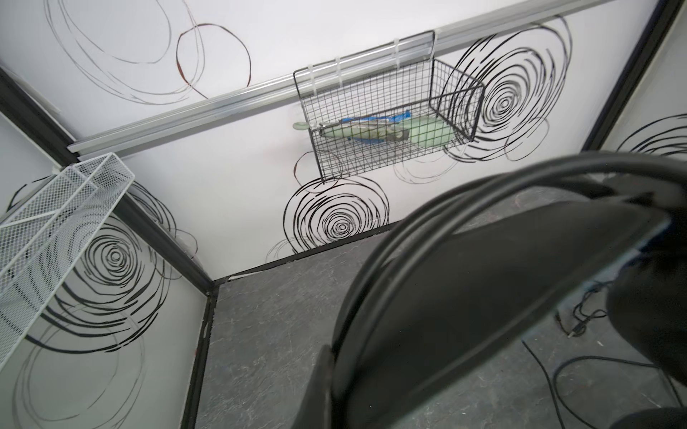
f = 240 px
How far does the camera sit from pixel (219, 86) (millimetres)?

441

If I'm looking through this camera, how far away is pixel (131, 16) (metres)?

0.360

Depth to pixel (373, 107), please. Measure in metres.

0.497

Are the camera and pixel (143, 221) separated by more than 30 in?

no

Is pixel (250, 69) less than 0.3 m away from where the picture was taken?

no

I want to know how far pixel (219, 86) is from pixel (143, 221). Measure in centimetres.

33.3

